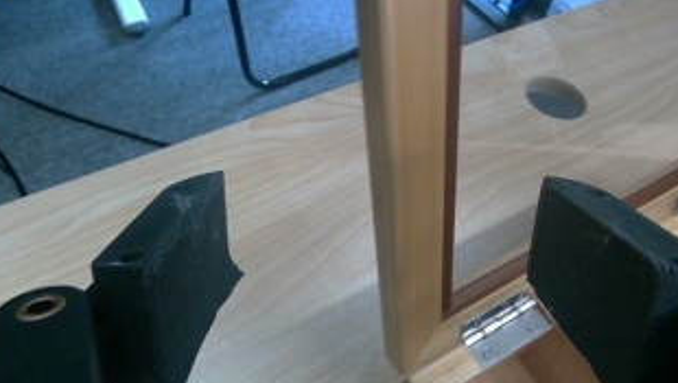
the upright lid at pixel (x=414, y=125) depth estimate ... 12.3 cm
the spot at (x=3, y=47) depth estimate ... 122.8 cm
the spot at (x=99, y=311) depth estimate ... 6.8 cm
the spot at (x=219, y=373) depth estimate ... 24.2 cm
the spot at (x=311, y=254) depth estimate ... 28.5 cm
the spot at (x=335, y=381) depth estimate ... 24.4 cm
